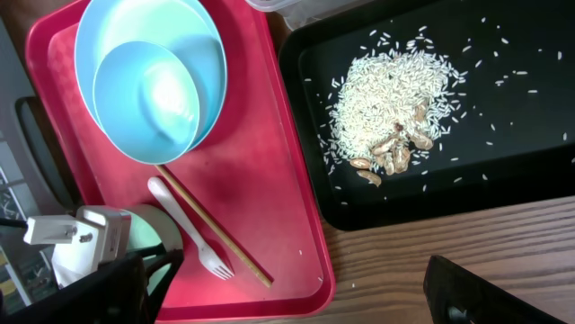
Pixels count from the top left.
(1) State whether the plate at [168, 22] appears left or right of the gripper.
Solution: Left!
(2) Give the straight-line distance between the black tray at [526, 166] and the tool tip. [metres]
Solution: 0.274 m from the fingertips.
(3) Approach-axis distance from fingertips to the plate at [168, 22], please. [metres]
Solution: 0.261 m forward.
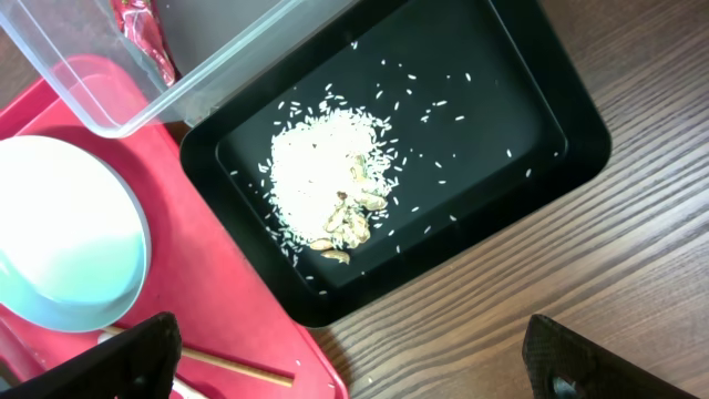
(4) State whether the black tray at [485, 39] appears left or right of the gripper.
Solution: Right!
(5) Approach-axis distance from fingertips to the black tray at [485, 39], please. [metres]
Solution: 0.221 m forward.
